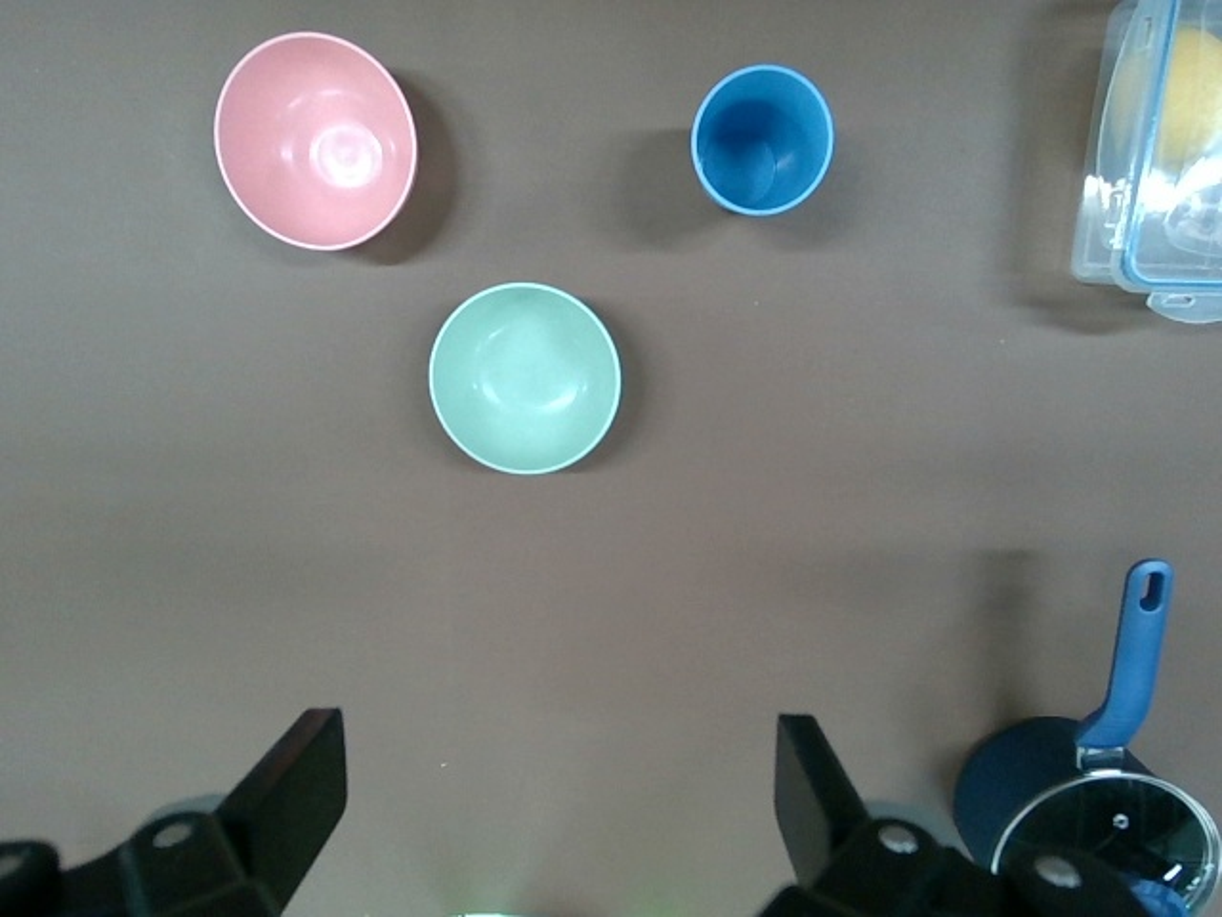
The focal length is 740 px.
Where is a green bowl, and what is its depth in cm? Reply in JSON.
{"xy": [524, 363], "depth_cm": 56.7}
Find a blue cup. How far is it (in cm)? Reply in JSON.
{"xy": [760, 132], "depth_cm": 51.6}
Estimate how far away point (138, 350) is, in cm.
57.5
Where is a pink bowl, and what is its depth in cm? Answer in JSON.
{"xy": [312, 132], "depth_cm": 52.4}
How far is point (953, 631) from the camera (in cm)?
60.9
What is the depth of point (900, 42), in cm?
51.2
